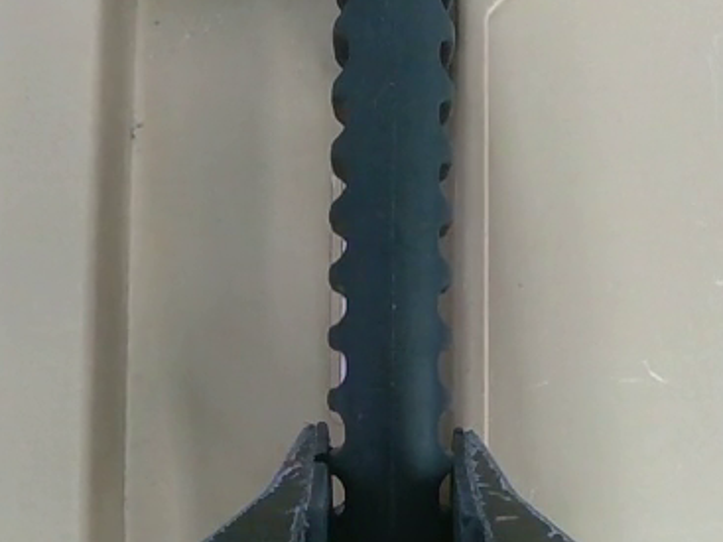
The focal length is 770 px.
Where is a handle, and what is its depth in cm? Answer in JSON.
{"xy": [393, 168], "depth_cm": 13.6}
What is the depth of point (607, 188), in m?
0.167
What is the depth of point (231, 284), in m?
0.173
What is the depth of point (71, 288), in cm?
15.8
